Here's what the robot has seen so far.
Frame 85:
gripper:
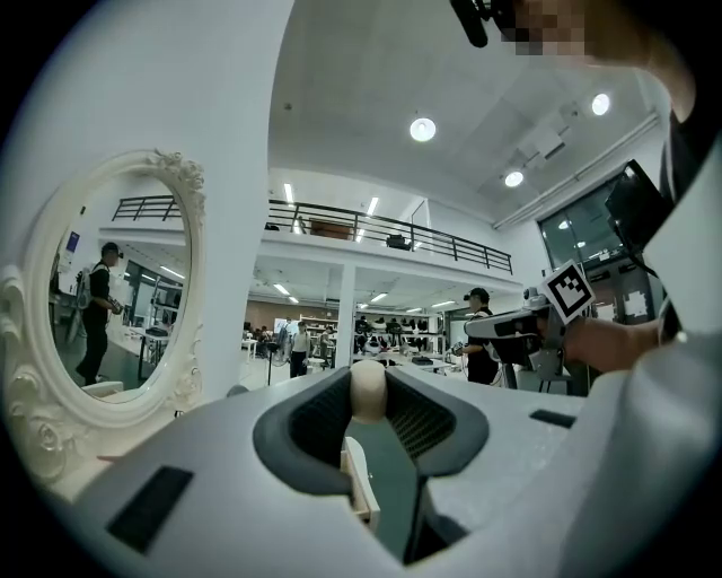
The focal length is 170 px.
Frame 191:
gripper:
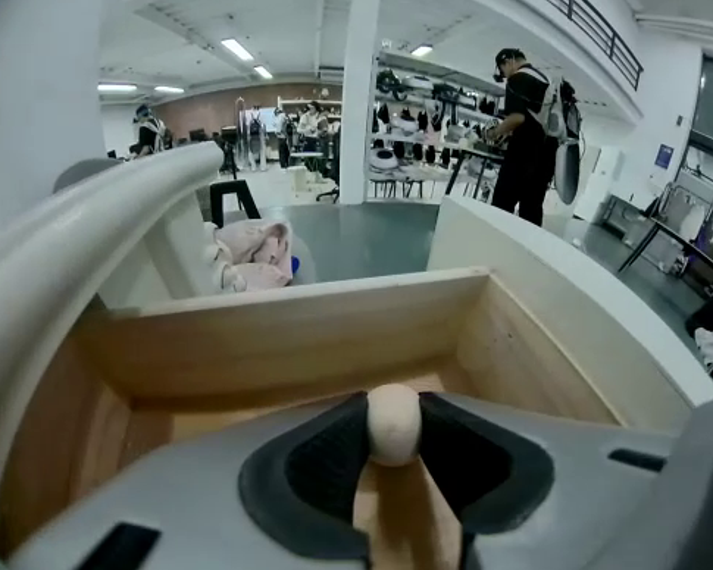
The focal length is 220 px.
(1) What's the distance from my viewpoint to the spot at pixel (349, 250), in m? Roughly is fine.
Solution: about 1.5 m
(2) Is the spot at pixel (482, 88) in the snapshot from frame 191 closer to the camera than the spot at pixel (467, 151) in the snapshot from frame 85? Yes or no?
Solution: yes
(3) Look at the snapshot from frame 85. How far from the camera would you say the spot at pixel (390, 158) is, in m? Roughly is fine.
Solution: about 3.9 m
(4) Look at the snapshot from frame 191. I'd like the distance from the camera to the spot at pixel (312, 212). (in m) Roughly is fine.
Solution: about 2.1 m
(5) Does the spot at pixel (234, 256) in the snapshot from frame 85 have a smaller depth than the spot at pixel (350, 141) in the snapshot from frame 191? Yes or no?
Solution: yes
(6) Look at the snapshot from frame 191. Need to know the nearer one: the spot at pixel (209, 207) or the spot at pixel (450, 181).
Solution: the spot at pixel (209, 207)
